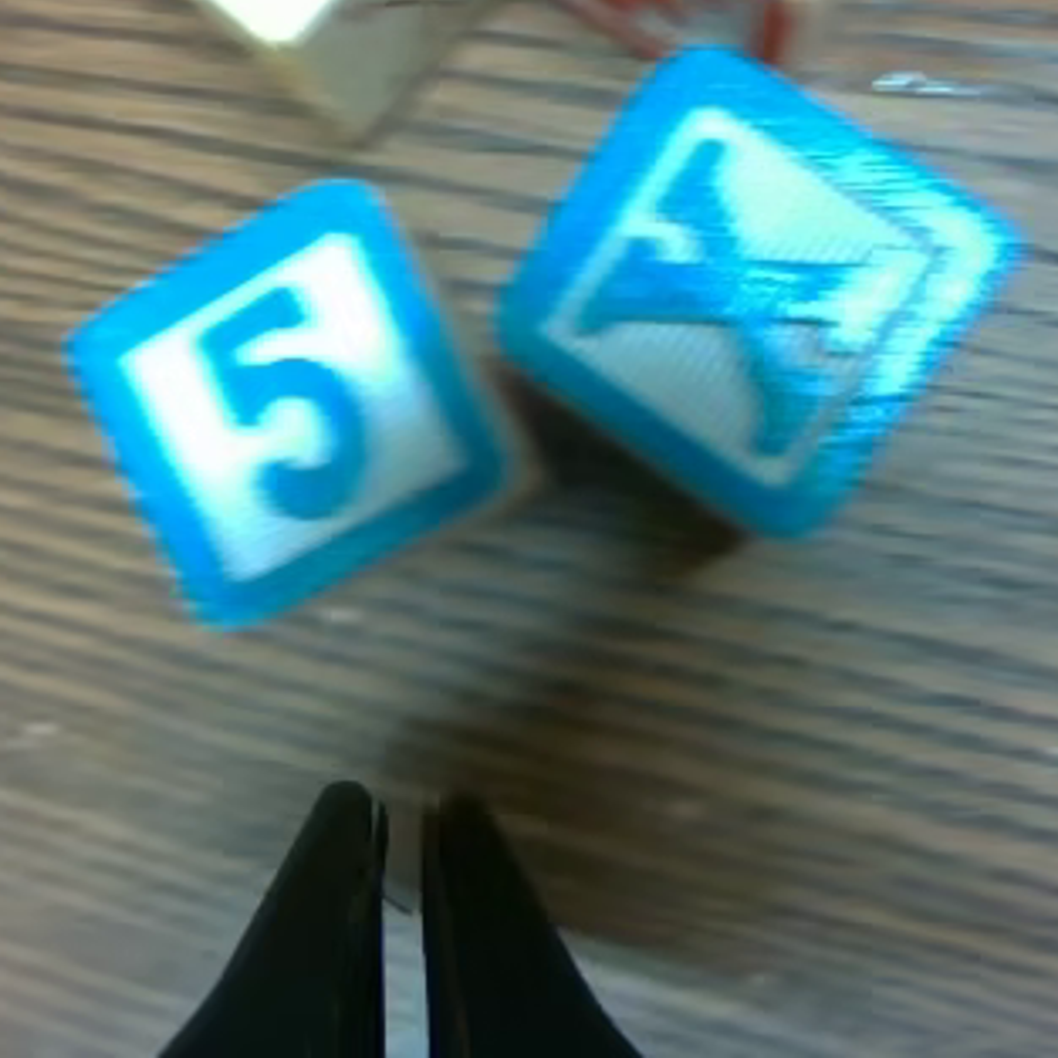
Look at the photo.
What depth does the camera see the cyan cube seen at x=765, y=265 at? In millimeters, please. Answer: 86 mm from the camera.
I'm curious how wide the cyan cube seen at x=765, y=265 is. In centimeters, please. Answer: 3.1 cm, roughly.
